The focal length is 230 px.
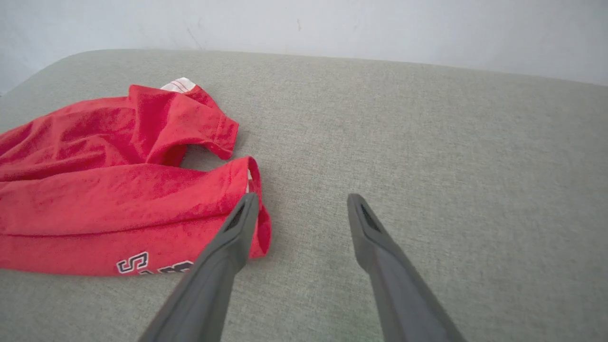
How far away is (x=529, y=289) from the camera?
0.438 ft

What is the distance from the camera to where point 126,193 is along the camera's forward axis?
0.170 meters

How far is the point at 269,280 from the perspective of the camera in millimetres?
149

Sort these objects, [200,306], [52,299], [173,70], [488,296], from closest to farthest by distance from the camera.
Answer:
[200,306], [488,296], [52,299], [173,70]

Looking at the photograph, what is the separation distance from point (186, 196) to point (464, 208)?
20.0 centimetres

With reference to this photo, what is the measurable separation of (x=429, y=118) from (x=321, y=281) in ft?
0.619

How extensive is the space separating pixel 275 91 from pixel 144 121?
14.0 cm

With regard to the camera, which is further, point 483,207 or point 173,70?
point 173,70

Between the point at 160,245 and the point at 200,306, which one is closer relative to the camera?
the point at 200,306

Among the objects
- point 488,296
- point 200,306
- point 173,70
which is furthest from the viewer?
point 173,70

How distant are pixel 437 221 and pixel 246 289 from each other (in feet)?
0.449

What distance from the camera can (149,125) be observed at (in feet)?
0.701

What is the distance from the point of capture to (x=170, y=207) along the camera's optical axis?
0.526 ft

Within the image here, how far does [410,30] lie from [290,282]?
0.441m

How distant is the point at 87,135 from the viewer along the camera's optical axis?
0.212m

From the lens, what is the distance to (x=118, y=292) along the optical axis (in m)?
0.155

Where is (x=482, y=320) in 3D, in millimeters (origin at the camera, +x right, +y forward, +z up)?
(102, 127, -84)

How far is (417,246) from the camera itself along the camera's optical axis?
0.507 feet

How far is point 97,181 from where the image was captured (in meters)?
0.174

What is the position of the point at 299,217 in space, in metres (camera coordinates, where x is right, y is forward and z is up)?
(-0.001, 0.174, -0.034)

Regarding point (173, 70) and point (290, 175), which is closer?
point (290, 175)

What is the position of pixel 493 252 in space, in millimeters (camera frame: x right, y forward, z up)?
(124, 148, -53)

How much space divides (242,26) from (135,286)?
19.77 inches
